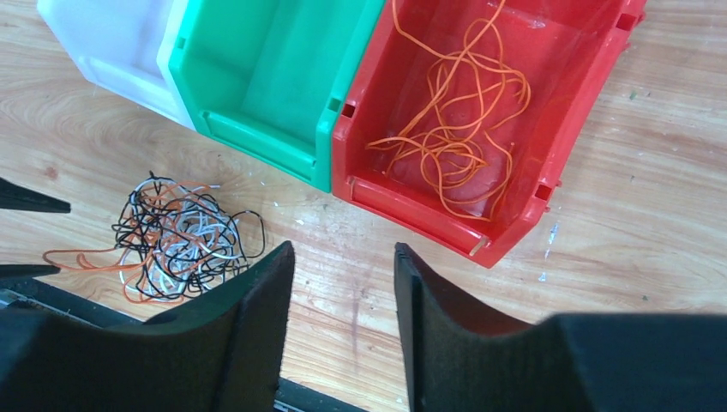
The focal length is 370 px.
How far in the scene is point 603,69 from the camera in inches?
7.02

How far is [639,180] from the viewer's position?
24.4cm

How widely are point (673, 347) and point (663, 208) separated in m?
0.272

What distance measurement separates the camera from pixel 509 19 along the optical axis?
0.255 metres

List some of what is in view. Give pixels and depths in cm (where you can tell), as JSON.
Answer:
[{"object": "red bin", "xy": [514, 215], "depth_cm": 20.4}, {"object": "cables", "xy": [176, 240]}]

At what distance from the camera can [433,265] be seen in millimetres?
281

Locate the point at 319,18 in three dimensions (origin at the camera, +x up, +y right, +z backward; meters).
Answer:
(0.147, -0.032, -0.291)

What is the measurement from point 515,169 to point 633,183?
3.08 inches

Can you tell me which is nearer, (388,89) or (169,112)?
(388,89)

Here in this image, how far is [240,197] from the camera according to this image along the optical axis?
1.046 ft

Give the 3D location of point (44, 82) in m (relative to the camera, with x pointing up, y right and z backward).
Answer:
(0.122, -0.317, -0.367)

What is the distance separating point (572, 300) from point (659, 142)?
12.0 cm

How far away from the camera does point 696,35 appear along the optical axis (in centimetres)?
23.2

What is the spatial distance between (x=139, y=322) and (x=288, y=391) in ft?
0.546

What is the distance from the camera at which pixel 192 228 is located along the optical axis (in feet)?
0.923

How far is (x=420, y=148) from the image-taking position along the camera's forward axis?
0.839 feet

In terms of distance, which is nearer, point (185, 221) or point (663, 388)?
point (663, 388)

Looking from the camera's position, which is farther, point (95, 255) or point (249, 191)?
point (95, 255)
